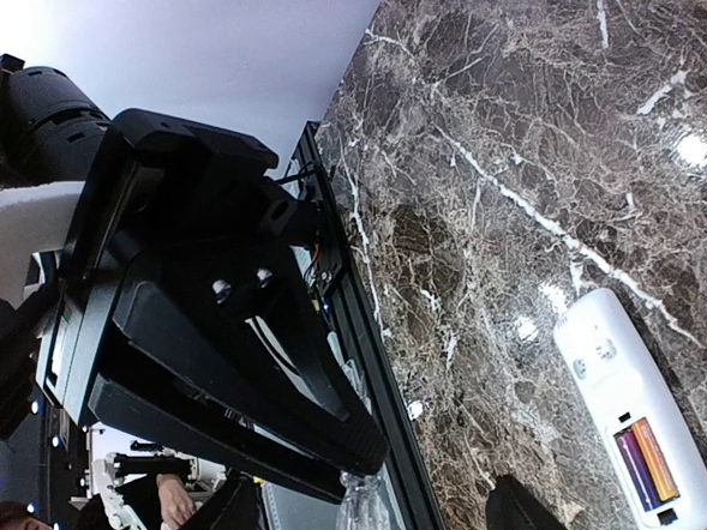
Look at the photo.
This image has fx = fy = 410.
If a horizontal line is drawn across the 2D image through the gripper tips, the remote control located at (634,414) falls above it.
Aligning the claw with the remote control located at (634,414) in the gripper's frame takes 5.0 inches right and 1.6 inches down.
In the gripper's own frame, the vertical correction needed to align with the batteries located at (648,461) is 2.2 inches down.
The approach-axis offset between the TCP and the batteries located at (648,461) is 1.7 inches.
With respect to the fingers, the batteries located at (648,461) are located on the right.
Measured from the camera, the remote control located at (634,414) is 6.6 inches away.
